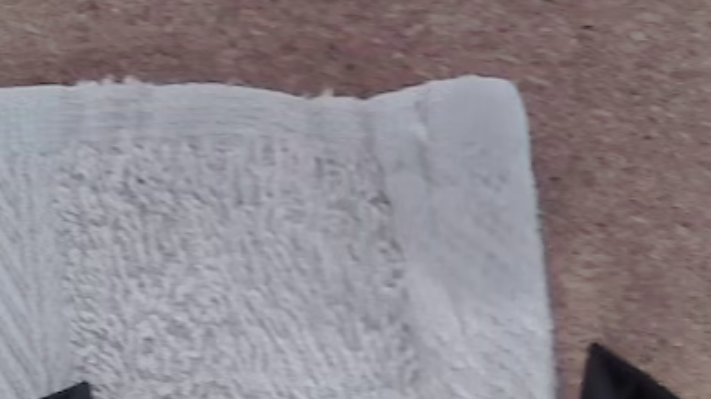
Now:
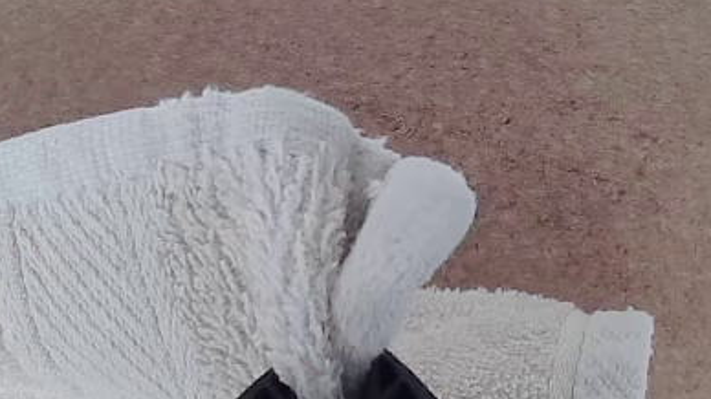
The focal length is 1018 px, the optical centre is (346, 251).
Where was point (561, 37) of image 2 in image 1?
out of view
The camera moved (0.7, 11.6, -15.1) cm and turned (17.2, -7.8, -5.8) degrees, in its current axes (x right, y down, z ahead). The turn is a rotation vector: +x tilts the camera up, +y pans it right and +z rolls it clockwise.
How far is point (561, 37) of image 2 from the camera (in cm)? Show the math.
In image 1: out of view, so can't triangulate
Estimated depth: about 25.6 cm
